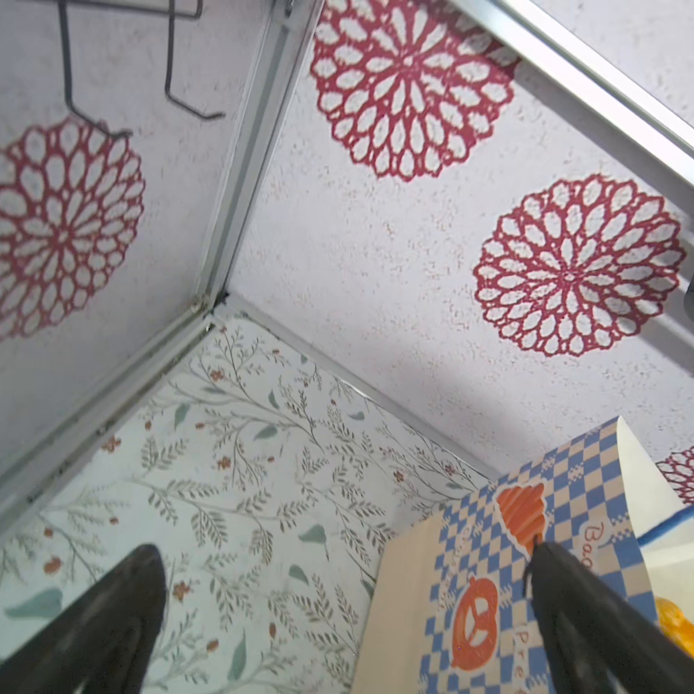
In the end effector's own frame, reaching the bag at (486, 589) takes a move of nine centimetres right, eighteen centimetres down and eleven centimetres forward.
